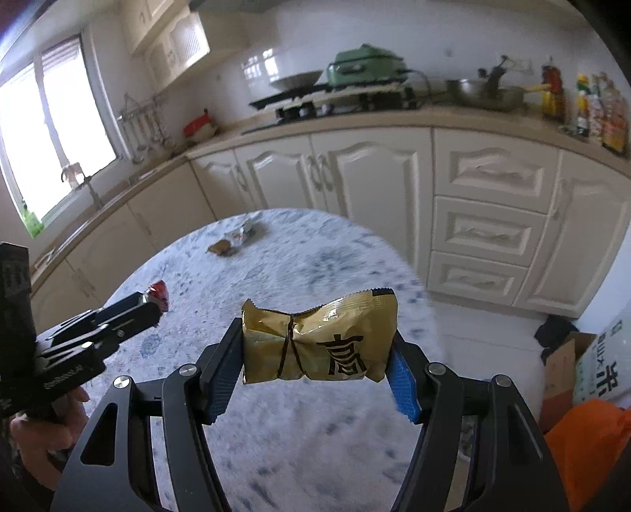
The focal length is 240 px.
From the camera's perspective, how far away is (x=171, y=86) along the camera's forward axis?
1219 mm

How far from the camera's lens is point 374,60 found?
0.552 metres

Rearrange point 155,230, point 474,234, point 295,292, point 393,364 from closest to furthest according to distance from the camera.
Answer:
point 393,364 < point 295,292 < point 474,234 < point 155,230

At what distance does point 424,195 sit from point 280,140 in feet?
1.764

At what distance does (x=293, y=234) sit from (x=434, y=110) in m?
0.591

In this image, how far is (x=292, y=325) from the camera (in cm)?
10.2

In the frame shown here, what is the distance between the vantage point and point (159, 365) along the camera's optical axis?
0.229 metres

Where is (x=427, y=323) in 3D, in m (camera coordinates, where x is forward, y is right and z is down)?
(0.197, 0.107, 0.060)

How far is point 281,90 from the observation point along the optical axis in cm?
86.0

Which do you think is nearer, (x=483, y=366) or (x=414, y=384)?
(x=414, y=384)

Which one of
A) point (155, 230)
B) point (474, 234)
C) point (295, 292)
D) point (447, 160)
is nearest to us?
point (295, 292)

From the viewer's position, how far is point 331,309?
9.8 cm

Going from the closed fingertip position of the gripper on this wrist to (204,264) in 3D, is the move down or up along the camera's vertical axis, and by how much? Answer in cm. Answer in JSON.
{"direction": "up", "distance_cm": 2.7}

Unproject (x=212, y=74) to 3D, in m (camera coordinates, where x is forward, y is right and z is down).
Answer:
(1.282, -0.703, -1.333)

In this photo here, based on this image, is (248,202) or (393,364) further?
(248,202)

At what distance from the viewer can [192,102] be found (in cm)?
150.1

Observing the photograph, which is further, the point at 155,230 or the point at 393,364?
the point at 155,230

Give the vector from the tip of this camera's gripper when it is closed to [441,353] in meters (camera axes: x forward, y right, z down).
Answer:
(0.041, 0.109, 0.044)

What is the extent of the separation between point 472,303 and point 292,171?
944 millimetres

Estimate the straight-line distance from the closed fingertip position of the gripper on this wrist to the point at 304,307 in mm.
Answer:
124

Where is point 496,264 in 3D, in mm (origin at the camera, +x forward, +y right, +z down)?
(685, 669, 23)

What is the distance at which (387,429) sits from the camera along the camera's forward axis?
138 mm

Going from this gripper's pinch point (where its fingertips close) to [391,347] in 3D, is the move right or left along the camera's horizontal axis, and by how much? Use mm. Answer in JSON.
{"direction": "right", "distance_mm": 32}

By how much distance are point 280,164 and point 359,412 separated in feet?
2.941

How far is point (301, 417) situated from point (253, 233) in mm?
302

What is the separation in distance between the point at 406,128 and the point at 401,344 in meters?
0.670

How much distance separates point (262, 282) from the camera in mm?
298
